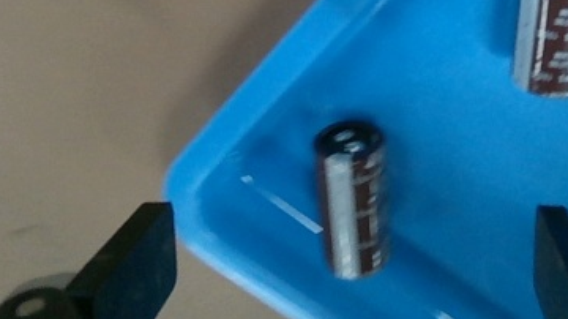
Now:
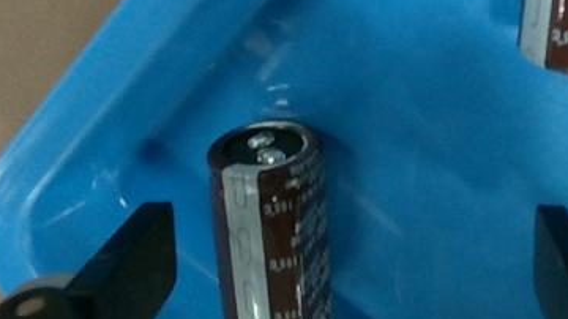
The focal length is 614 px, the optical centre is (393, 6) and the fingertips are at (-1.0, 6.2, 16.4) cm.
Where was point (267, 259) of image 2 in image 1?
[354, 211]
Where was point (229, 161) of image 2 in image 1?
[330, 151]
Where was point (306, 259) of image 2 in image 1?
[377, 210]
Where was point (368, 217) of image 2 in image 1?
[412, 180]
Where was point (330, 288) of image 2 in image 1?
[388, 226]
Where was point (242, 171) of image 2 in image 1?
[339, 158]
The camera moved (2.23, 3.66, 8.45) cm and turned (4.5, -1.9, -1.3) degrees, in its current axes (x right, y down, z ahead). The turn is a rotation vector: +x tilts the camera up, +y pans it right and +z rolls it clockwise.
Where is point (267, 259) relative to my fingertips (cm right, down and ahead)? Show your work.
Match in image 1: (354, 211)
Lens distortion: small
Corrected for the turn = (354, 211) rotated by (-4.5, 1.9, 1.3) degrees = (368, 265)
Disparity in x = 368 − 267 = 101 px
Pixels from centre = 368 − 393 = -25 px
Depth = (focal length × move right − pixels from centre × move ahead) ÷ disparity = (614 × 2.23 − (-25) × 8.45) ÷ 101 = (1369.22 − (-211.25)) ÷ 101 = 1580.47 ÷ 101 = 15.6 cm
Right of the camera = (x − centre x) × depth ÷ focal length = (267 − 393) × 15.6 ÷ 614 = -3.2 cm
Down from the camera = (y − centre y) × depth ÷ focal length = (259 − 6) × 15.6 ÷ 614 = 6.4 cm
Offset = (right, down, depth) − fingertips = (-3.2, 6.4, 15.6) − (-1.0, 6.2, 16.4) = (-2.2, 0.2, -0.8) cm
Would the fingertips close on that exact spot? maybe
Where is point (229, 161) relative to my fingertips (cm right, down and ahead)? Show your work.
Match in image 1: (330, 151)
Lens distortion: small
Corrected for the turn = (330, 151) rotated by (-4.5, 1.9, 1.3) degrees = (345, 201)
Disparity in x = 345 − 229 = 116 px
Pixels from centre = 345 − 393 = -48 px
Depth = (focal length × move right − pixels from centre × move ahead) ÷ disparity = (614 × 2.23 − (-48) × 8.45) ÷ 116 = (1369.22 − (-405.6)) ÷ 116 = 1774.82 ÷ 116 = 15.3 cm
Right of the camera = (x − centre x) × depth ÷ focal length = (229 − 393) × 15.3 ÷ 614 = -4.1 cm
Down from the camera = (y − centre y) × depth ÷ focal length = (161 − 6) × 15.3 ÷ 614 = 3.9 cm
Offset = (right, down, depth) − fingertips = (-4.1, 3.9, 15.3) − (-1.0, 6.2, 16.4) = (-3.1, -2.3, -1.1) cm
Would the fingertips close on that exact spot? no
